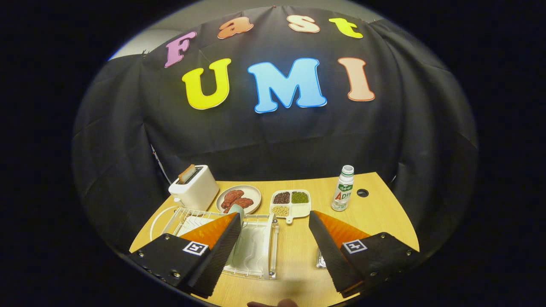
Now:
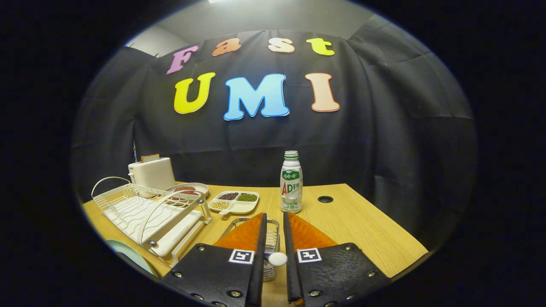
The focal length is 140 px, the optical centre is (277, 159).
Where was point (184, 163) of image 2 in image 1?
[218, 161]
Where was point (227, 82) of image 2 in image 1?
[249, 69]
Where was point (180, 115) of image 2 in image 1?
[200, 111]
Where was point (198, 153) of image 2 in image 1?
[233, 149]
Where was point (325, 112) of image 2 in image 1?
[361, 102]
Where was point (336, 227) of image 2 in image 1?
[371, 220]
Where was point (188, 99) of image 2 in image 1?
[205, 93]
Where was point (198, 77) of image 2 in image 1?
[210, 66]
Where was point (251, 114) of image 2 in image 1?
[286, 105]
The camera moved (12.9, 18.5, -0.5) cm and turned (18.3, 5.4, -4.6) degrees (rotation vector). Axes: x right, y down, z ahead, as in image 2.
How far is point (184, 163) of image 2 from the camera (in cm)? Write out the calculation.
Same point in image 1: (218, 161)
Lens distortion: too large to triangulate
Estimated depth ≈ 69.8 cm
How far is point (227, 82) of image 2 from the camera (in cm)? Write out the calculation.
Same point in image 1: (249, 69)
Lens distortion: too large to triangulate
Estimated depth ≈ 65.9 cm
